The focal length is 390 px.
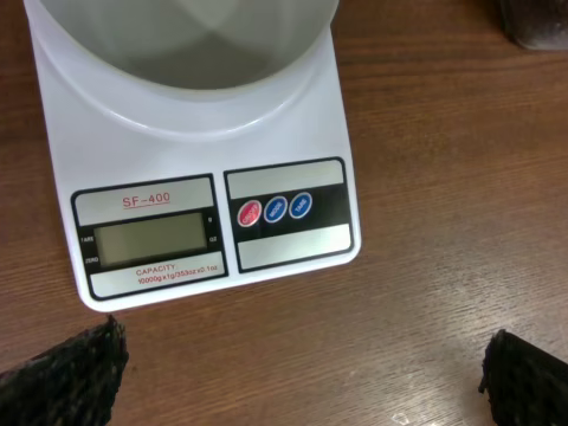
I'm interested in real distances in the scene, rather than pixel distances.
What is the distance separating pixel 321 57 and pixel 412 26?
90 millimetres

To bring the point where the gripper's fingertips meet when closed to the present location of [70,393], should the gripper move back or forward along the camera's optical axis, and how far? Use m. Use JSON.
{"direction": "back", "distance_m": 0.018}

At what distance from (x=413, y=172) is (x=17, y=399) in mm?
235

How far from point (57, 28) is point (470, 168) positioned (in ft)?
0.801

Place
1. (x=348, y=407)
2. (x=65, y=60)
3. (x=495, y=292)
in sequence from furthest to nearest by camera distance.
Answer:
(x=495, y=292)
(x=348, y=407)
(x=65, y=60)

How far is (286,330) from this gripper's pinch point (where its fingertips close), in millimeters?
140

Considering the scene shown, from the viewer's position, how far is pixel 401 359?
0.243 metres

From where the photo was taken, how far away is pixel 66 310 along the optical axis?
210 millimetres

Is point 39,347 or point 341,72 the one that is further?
point 341,72

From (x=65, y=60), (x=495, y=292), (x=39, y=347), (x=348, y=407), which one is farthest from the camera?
(x=495, y=292)

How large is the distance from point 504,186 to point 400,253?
0.096m

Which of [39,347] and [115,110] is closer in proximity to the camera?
[115,110]

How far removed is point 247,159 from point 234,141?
11mm

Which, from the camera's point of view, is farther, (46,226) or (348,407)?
(348,407)

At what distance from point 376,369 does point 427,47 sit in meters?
0.219

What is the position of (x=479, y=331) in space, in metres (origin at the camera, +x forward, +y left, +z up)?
(0.255, -0.136, -0.082)

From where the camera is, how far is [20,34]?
0.213m

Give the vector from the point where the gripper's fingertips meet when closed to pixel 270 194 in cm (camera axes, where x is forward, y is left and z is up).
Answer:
(11.8, 1.3, 4.4)

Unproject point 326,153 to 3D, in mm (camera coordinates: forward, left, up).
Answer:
(218, -24, 34)

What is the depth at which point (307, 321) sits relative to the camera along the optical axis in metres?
0.233

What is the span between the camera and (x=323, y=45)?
0.218m

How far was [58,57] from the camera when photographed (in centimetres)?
18.0

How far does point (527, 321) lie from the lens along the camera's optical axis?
0.862 ft

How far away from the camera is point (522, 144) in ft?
0.884

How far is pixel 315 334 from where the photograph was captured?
234 mm

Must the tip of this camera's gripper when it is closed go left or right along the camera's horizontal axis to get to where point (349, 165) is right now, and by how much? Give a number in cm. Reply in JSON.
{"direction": "right", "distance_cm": 3.2}

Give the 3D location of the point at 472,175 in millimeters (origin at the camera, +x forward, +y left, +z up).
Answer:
(260, -133, 26)
